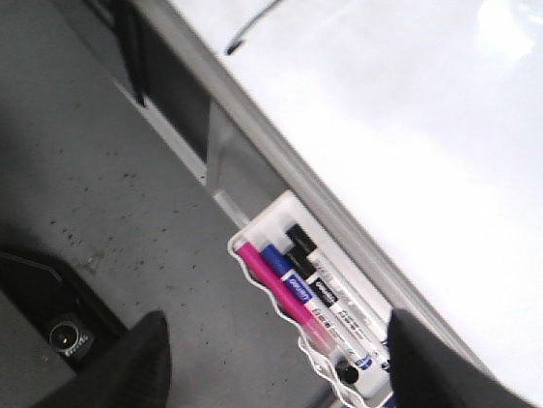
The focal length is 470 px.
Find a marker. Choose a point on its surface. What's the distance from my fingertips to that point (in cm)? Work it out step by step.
Where the fingertips would meet: pixel (286, 343), depth ≈ 11.7 cm
Marker: pixel (348, 343), depth ≈ 42.7 cm
Ahead = object depth - fingertip depth = 42.7 - 11.7 = 31.0 cm
Right of the fingertips ≈ 5.7 cm
Down from the fingertips ≈ 8.4 cm
Straight-line distance = sqrt(ahead^2 + right^2 + down^2) = sqrt(31.0^2 + 5.7^2 + 8.4^2) = 32.6 cm
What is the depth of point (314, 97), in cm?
27.1
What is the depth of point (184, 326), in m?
1.034
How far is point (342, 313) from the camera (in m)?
0.428
